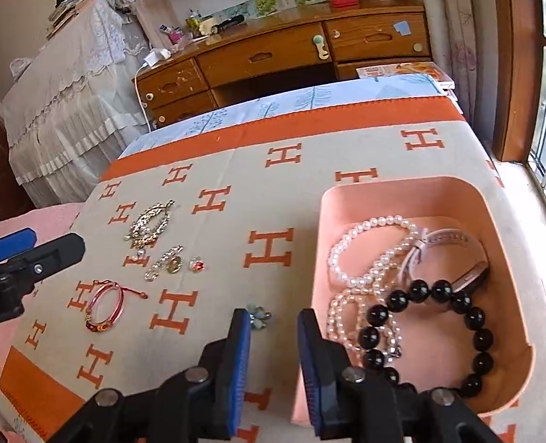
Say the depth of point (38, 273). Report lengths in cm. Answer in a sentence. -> That's 12.4 cm.
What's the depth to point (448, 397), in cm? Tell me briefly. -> Close to 6.0 cm.
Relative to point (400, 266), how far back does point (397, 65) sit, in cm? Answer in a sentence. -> Point (397, 65) is farther by 52.0 cm.
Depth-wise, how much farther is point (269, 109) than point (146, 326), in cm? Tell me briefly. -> Around 24.0 cm deeper.
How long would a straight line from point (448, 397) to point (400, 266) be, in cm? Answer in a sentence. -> That's roughly 16.0 cm.
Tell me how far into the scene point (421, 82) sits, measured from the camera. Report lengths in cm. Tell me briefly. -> Somewhere near 41.8 cm.
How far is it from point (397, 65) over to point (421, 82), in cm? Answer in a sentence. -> They're about 40.1 cm apart.
